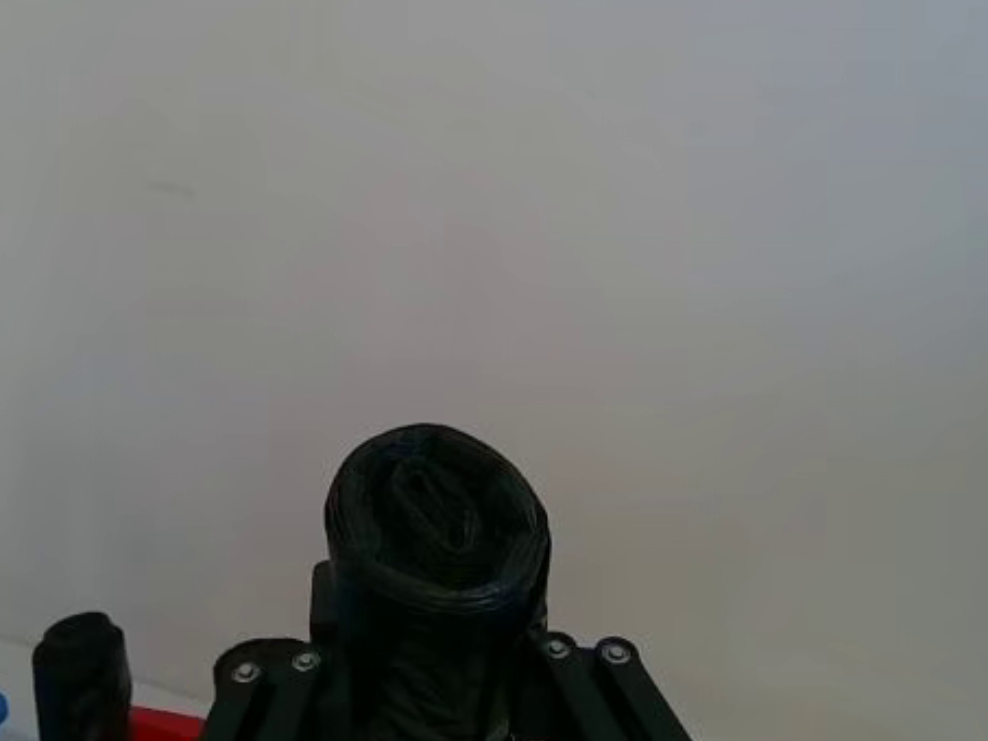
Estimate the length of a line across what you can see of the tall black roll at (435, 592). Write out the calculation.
Actual span ≈ 3.4 cm
Edge pixels: (339, 603), (547, 580)
Apparent span = sqrt((547 - 339)^2 + (603 - 580)^2) = 209 px
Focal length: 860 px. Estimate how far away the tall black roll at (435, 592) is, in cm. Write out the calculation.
Depth = focal length * actual span / apparent span = 860 * 3.4 / 209 = 14.0 cm
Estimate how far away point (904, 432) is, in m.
0.392
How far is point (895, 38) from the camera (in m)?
0.362
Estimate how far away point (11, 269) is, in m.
0.567
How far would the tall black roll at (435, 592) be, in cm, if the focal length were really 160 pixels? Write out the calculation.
Depth = focal length * actual span / apparent span = 160 * 3.4 / 209 = 2.6 cm
